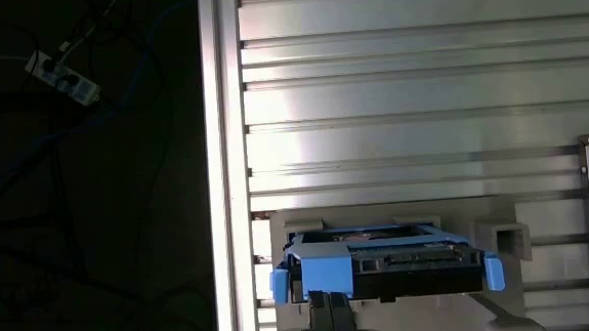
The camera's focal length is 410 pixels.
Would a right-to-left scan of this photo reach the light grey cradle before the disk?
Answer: Yes.
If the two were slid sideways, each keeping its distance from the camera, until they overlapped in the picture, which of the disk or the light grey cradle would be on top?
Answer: The disk.
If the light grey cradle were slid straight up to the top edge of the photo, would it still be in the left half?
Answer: No.
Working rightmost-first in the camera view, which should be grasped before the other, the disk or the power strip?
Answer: The disk.
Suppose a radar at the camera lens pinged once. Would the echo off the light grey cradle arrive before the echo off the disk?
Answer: No.
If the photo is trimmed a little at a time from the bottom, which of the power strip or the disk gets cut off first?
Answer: The disk.
